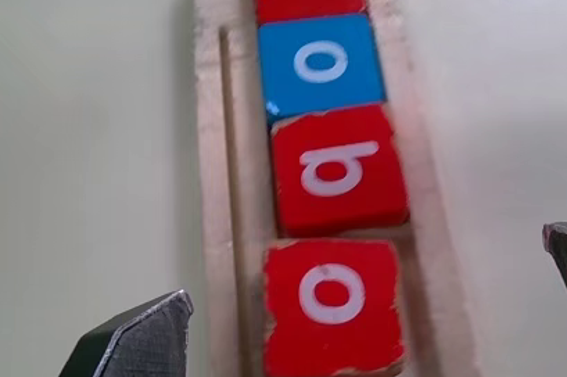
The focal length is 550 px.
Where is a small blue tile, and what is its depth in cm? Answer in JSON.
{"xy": [319, 64], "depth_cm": 14.4}
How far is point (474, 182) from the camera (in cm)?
14.6
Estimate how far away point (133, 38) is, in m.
0.158
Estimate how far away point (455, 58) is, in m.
0.159
